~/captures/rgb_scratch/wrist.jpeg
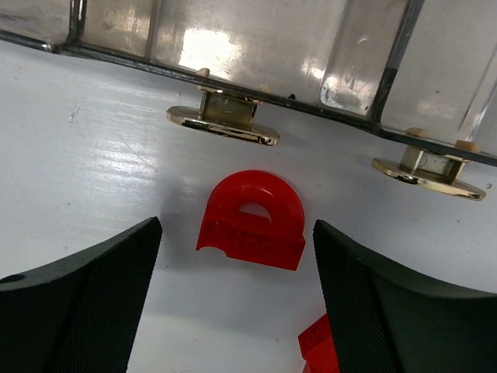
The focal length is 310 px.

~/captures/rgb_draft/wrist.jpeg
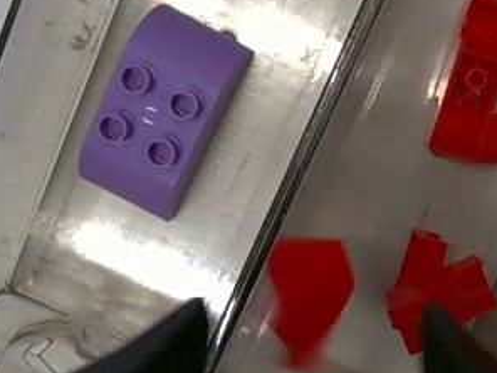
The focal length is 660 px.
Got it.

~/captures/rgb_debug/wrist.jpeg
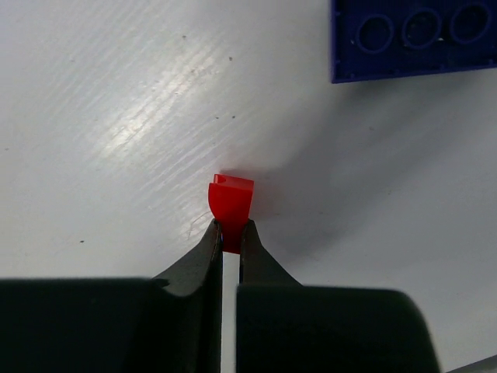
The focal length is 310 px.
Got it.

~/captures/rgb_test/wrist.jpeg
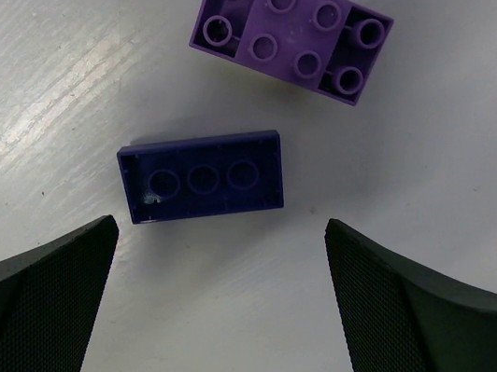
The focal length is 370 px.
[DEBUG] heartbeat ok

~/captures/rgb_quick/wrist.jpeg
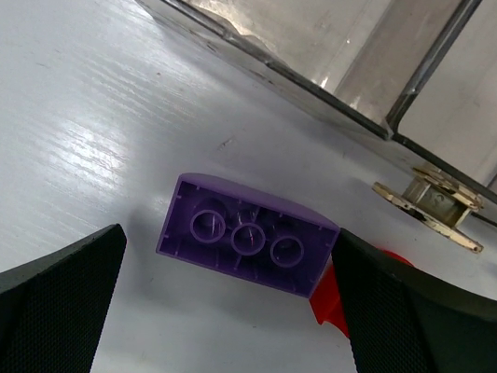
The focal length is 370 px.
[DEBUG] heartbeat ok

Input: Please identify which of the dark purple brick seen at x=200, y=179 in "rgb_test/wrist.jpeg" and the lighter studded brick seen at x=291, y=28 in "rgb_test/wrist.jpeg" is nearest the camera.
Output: lighter studded brick
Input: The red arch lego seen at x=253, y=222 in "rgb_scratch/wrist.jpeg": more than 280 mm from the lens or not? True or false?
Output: False
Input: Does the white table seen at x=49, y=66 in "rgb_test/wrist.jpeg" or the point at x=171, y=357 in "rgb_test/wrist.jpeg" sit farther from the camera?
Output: point at x=171, y=357 in "rgb_test/wrist.jpeg"
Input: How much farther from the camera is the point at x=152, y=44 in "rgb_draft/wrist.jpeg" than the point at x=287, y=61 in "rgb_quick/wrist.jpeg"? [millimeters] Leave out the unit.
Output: 62
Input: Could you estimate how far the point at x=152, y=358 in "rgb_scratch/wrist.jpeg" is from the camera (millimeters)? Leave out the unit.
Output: 182
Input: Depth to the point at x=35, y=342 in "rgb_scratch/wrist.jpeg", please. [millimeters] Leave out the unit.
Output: 65
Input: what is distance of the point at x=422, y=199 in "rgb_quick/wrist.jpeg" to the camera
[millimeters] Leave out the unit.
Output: 122
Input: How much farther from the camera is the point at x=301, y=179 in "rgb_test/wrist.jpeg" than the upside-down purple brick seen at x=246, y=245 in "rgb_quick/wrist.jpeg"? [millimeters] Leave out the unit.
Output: 22
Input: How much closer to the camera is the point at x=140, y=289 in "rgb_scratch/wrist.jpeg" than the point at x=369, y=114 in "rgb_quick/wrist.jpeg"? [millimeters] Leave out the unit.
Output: 23
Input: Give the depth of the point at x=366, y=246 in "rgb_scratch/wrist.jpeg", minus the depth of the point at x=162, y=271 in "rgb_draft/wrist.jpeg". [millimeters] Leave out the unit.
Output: -72
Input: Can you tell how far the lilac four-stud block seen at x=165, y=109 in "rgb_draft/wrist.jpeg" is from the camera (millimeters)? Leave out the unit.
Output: 204
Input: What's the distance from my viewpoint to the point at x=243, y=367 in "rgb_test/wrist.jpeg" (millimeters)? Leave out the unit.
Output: 202
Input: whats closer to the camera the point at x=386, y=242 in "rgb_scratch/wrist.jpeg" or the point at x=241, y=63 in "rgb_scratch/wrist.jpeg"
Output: point at x=241, y=63 in "rgb_scratch/wrist.jpeg"
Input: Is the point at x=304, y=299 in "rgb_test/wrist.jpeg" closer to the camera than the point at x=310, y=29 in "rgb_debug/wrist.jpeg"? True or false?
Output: False
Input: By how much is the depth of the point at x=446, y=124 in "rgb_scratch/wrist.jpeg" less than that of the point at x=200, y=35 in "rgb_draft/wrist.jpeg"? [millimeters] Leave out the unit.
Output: 68
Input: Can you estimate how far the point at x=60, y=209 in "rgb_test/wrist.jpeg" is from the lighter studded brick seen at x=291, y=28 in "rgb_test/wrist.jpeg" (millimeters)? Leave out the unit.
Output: 122
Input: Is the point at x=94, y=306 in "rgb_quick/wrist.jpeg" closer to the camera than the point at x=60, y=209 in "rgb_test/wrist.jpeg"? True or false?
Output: True
